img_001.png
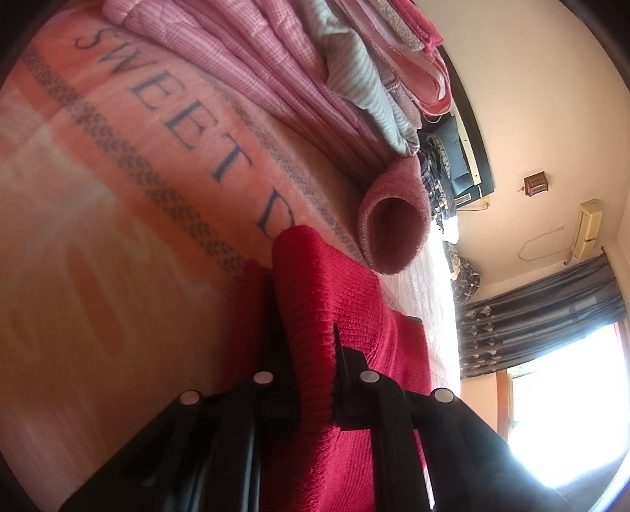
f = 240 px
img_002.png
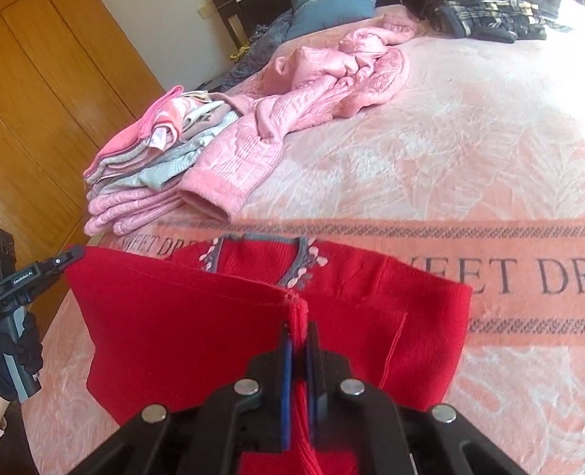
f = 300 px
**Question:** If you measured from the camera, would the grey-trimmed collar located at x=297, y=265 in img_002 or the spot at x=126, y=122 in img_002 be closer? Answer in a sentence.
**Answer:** The grey-trimmed collar located at x=297, y=265 in img_002 sits closer.

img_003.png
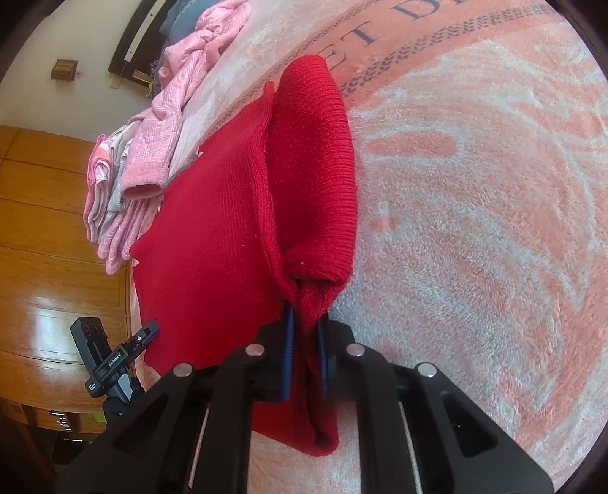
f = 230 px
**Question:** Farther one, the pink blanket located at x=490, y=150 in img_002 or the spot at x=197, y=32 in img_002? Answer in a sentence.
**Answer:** My answer is the spot at x=197, y=32 in img_002.

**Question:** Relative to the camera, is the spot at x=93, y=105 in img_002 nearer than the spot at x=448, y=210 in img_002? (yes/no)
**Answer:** No

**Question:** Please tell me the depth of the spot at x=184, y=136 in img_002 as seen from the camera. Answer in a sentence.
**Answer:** It's about 541 mm away.

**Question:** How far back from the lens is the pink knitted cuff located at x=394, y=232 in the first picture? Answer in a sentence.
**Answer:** Its depth is about 262 mm.

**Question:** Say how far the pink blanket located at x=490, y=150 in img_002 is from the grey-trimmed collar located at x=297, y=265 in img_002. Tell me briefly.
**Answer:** roughly 315 mm

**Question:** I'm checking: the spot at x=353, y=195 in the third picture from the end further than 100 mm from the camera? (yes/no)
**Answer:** Yes

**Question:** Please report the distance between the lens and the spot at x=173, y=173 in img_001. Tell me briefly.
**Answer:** Maybe 102 mm.

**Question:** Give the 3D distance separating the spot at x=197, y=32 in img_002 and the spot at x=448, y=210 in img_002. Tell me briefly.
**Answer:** About 1987 mm.

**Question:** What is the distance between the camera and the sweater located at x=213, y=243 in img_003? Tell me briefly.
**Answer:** Roughly 159 mm.

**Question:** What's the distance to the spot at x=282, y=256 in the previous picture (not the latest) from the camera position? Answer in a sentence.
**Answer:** Its depth is about 359 mm.

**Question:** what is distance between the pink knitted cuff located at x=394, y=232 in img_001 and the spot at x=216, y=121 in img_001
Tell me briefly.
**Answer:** Best guess: 212 mm.

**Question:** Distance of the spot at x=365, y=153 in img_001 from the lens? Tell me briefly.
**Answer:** Maybe 263 mm.

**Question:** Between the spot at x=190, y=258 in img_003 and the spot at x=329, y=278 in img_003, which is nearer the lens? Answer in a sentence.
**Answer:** I'd say the spot at x=329, y=278 in img_003.

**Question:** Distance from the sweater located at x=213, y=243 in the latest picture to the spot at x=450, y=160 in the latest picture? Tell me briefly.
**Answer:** Close to 154 mm.

